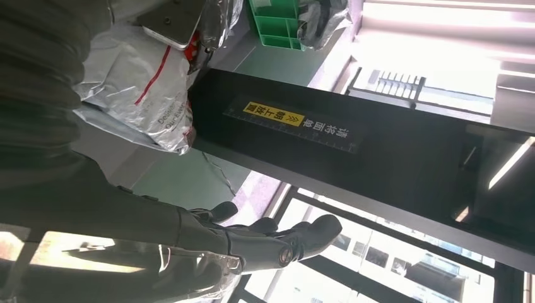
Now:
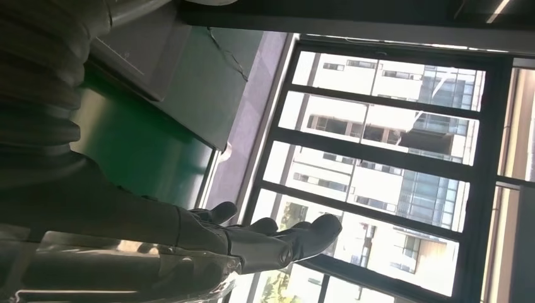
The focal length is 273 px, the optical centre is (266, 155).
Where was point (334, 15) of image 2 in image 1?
[313, 174]
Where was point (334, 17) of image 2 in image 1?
[312, 176]
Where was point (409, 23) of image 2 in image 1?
[404, 207]
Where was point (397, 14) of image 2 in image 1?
[389, 192]
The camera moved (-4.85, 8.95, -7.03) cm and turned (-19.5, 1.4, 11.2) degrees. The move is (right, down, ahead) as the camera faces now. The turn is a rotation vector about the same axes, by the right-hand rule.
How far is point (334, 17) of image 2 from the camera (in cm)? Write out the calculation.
Same point in image 1: (312, 176)
Lens distortion: small
Without the rotation = (312, 176) rotated by (19.5, -1.4, -11.2) degrees = (301, 73)
Shift in y = 73 - 17 = 56 px
Pixels from centre = 73 - 155 = -82 px
Depth = (focal length × move down - pixels from centre × move ahead) / shift = (273 × 8.95 - (-82) × (-7.03)) / 56 = (2443.35 - 576.46) / 56 = 1866.89 / 56 = 33.3 cm
